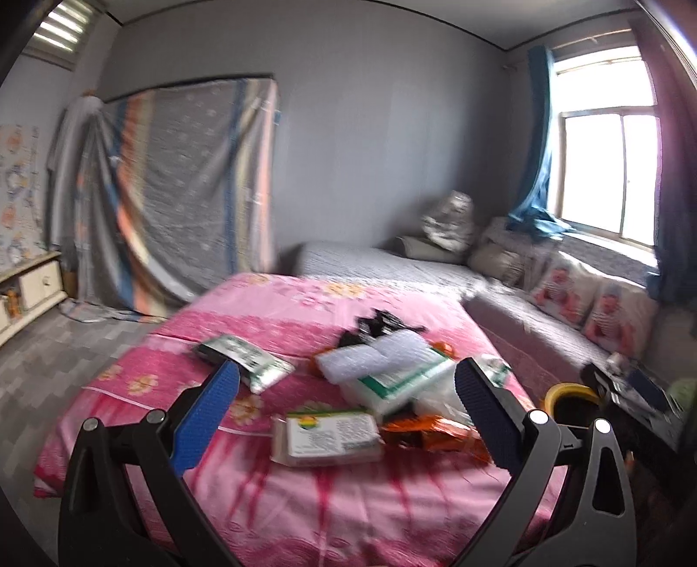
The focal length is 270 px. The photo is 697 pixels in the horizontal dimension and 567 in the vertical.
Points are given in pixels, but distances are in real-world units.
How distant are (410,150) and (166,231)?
1988mm

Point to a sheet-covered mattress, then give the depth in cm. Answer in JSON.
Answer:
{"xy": [174, 196], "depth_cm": 138.7}

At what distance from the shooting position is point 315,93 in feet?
5.78

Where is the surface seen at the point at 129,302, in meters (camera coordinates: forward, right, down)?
(1.479, -1.624, 0.138)

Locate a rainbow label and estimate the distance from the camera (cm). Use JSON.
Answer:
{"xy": [327, 436], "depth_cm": 25.1}

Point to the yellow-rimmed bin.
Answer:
(571, 394)

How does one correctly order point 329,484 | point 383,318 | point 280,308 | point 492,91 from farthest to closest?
1. point 492,91
2. point 280,308
3. point 383,318
4. point 329,484

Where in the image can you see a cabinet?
(34, 284)

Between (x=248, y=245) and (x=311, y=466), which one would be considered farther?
(x=248, y=245)

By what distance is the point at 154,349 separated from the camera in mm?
372

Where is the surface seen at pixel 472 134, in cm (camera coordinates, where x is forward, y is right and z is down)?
(205.5, 116.9, -140.0)

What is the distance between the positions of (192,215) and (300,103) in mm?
1225

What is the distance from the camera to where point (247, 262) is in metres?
1.61

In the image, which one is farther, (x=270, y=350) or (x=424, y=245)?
(x=424, y=245)

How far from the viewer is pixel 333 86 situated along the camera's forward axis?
1766 mm

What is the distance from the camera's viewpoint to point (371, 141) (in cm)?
197.2

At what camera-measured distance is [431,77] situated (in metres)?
1.83

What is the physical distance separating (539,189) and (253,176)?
2118 mm

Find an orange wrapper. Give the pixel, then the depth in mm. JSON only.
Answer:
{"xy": [435, 434], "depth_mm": 238}

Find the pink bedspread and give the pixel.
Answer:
(304, 514)

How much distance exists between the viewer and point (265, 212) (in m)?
1.60

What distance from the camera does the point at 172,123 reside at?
1224 millimetres

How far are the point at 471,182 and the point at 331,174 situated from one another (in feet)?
4.26
